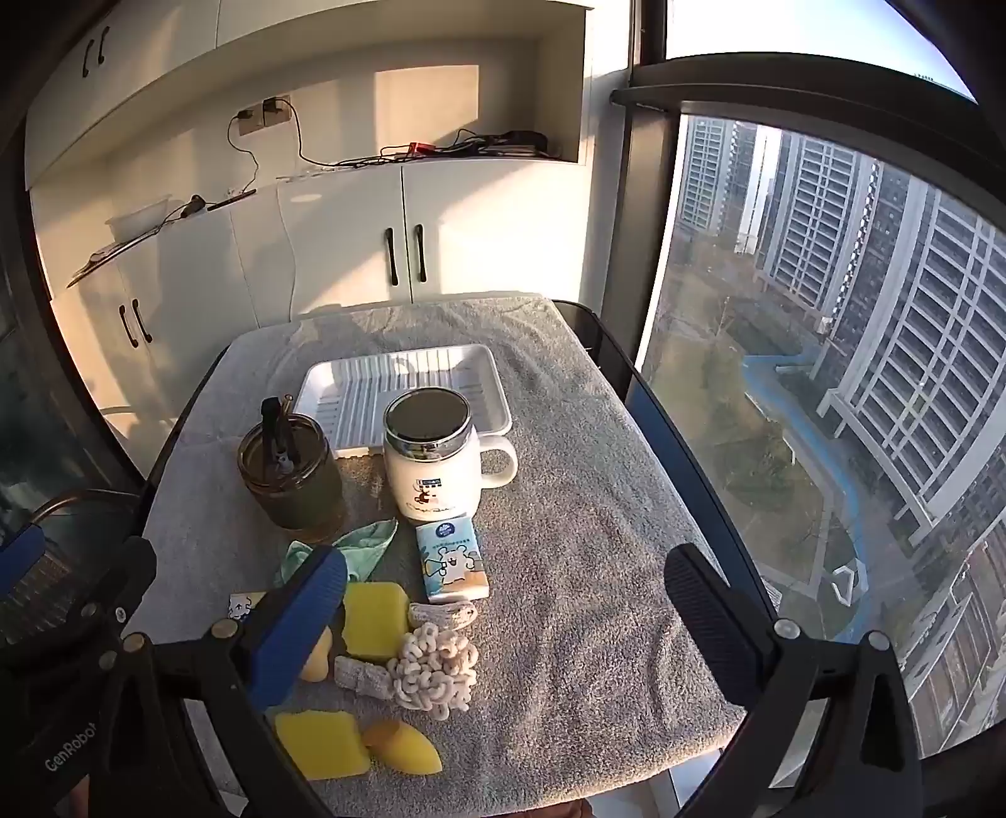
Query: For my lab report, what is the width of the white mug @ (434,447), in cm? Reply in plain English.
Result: The white mug @ (434,447) is roughly 12.3 centimeters across.
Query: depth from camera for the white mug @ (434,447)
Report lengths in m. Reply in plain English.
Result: The white mug @ (434,447) has a depth from the camera of 0.299 meters.
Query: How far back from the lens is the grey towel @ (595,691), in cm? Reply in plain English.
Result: The distance between the lens and the grey towel @ (595,691) is 25.7 centimeters.
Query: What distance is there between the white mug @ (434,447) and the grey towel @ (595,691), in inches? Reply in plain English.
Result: The vector from the white mug @ (434,447) to the grey towel @ (595,691) has a length of 9.4 inches.
